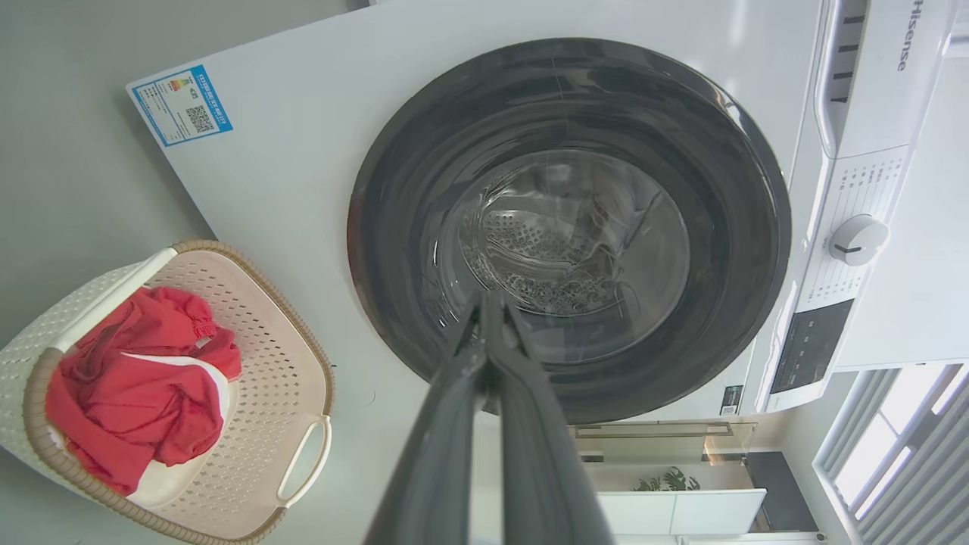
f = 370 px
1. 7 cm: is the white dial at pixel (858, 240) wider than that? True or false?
False.
